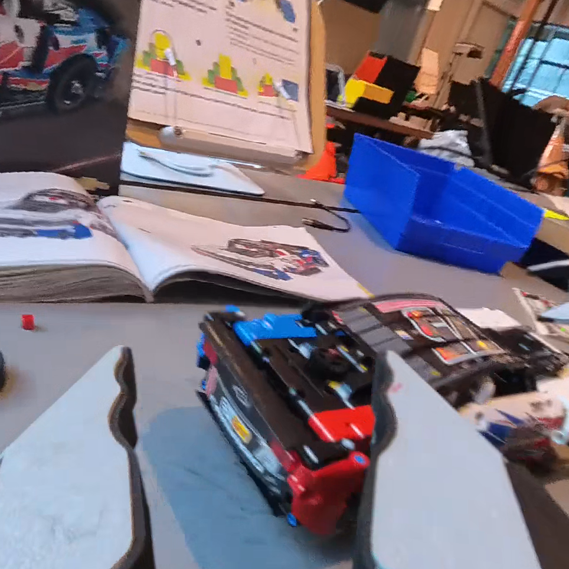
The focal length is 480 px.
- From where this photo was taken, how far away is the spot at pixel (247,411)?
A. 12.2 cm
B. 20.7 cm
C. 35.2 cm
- B.
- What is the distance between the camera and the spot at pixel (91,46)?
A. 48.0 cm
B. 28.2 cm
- A.
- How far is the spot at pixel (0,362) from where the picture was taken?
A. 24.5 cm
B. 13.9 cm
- A.
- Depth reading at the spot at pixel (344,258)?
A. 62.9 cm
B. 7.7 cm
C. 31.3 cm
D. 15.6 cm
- A.
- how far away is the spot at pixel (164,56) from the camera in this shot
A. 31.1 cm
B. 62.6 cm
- B.
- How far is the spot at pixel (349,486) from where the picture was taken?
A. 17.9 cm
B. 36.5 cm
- A.
